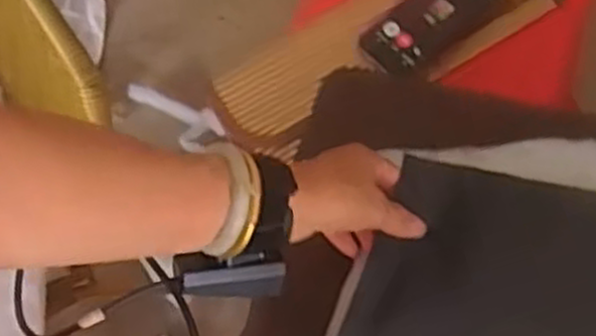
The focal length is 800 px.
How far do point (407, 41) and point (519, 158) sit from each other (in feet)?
0.946

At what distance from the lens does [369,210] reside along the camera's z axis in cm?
52.3

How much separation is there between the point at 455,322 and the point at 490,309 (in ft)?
0.089

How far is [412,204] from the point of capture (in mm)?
586

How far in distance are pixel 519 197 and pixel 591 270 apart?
0.072 meters

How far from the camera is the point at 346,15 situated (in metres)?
0.881

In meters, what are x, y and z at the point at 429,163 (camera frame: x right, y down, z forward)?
(0.099, -0.003, 0.595)

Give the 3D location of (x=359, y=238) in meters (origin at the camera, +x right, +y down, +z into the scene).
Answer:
(0.047, 0.053, 0.601)

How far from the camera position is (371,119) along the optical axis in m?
0.665

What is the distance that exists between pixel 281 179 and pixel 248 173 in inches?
0.93

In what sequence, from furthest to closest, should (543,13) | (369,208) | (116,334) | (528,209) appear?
(116,334), (543,13), (528,209), (369,208)

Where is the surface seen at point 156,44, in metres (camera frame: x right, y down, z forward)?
(-0.256, -0.223, 1.466)

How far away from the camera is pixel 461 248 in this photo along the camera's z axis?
0.579 metres

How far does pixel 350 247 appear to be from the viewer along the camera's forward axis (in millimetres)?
598

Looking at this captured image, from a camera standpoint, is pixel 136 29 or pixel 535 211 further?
pixel 136 29

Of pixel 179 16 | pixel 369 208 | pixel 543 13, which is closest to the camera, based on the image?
pixel 369 208

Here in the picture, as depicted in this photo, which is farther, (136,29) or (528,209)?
(136,29)

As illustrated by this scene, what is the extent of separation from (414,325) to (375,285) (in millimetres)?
40

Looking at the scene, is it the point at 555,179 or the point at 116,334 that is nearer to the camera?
the point at 555,179

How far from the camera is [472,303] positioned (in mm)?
571

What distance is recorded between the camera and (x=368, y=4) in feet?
2.884

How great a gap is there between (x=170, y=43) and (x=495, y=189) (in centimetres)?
98.8

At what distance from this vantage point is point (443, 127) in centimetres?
65.2
